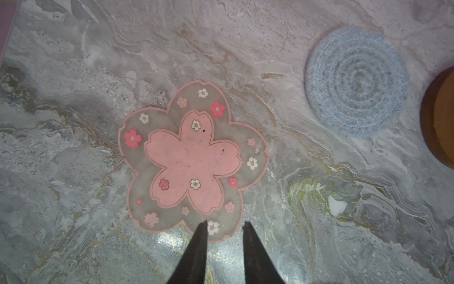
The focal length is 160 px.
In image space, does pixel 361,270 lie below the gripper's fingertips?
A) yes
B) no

A)

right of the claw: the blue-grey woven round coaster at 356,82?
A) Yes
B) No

A)

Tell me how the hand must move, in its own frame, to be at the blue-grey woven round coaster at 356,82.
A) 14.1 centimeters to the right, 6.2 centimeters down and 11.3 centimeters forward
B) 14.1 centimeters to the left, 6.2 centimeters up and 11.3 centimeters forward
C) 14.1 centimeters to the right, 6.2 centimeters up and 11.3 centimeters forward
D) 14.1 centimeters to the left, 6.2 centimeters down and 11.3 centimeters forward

C)

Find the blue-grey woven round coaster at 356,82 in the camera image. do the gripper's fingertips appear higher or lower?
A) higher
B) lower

B)

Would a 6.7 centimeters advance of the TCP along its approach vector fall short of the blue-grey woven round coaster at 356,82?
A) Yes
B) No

A)

